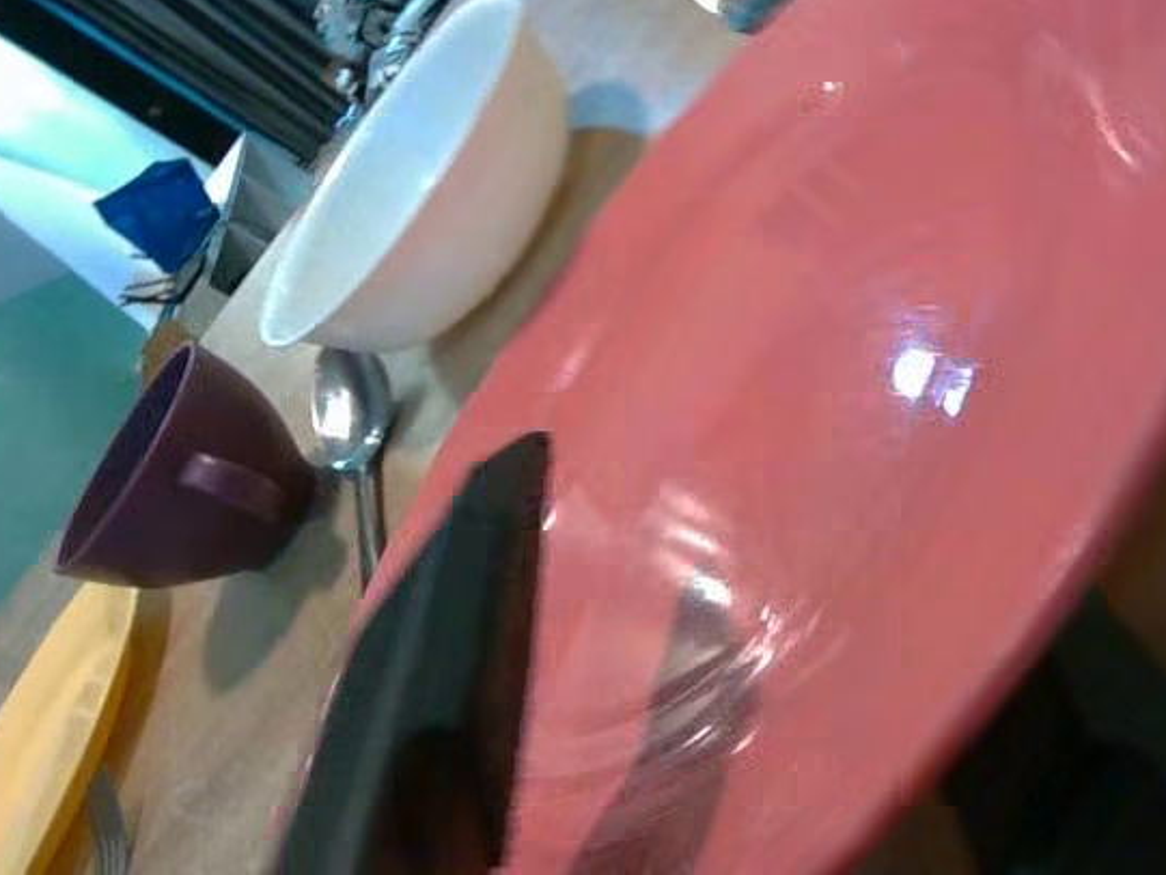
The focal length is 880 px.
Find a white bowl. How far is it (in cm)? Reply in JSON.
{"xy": [432, 201], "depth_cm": 23.9}
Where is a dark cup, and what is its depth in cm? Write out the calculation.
Position in the image: (201, 488)
Edge pixels: (149, 585), (256, 391)
Size in pixels = √((256 − 149)² + (585 − 391)²) = 222 px
Actual size ≈ 7.5 cm
Distance from the camera = focal length × actual size / size in pixels = 880 × 7.5 / 222 = 29.7 cm
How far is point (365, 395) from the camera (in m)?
0.30
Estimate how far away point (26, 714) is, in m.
0.46
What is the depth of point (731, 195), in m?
0.20
